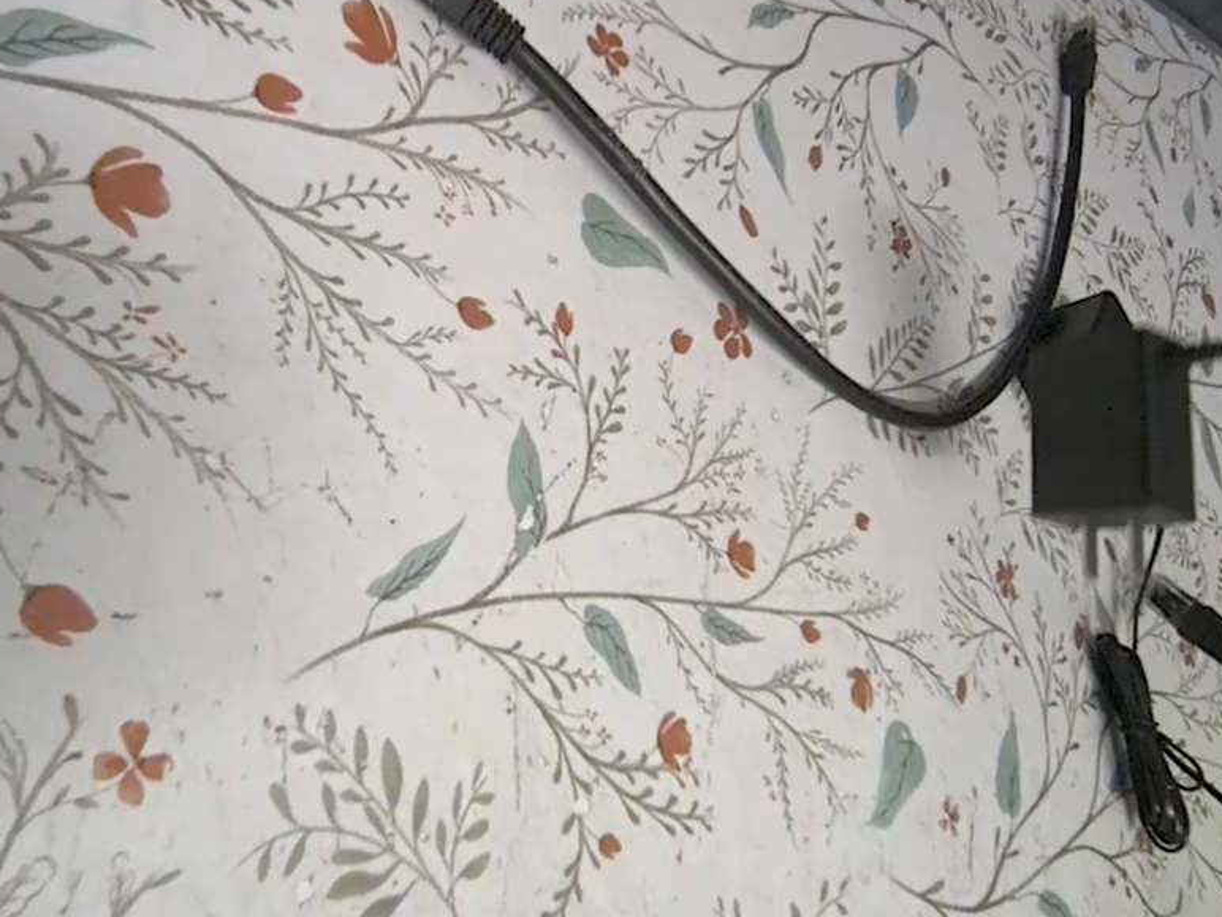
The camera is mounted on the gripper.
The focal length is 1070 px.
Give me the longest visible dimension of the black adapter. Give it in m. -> I'd say 0.085 m.
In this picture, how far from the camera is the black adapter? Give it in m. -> Looks like 0.384 m.
